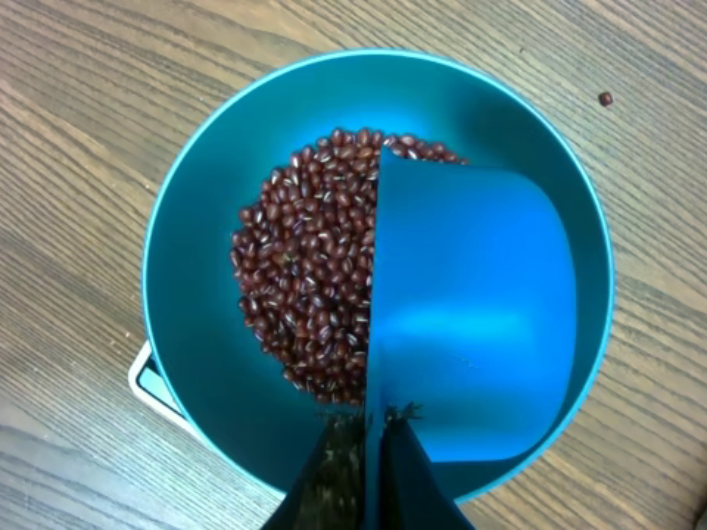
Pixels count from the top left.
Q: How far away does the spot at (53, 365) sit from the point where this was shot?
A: The distance between the camera and the spot at (53, 365) comes out to 0.293m.
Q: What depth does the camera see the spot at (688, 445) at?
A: Along the camera's viewing axis, the spot at (688, 445) is 0.262m out.
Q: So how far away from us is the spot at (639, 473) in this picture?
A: The spot at (639, 473) lies at roughly 0.266m from the camera.
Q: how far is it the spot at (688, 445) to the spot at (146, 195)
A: Measured point to point, the spot at (688, 445) and the spot at (146, 195) are 0.342m apart.
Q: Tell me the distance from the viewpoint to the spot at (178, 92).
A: Along the camera's viewing axis, the spot at (178, 92) is 0.269m out.
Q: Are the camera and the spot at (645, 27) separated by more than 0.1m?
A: yes
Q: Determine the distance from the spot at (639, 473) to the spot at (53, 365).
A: Straight-line distance, the spot at (639, 473) to the spot at (53, 365): 0.350m.
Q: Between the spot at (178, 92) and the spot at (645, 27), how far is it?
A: The straight-line distance between the spot at (645, 27) and the spot at (178, 92) is 0.255m.
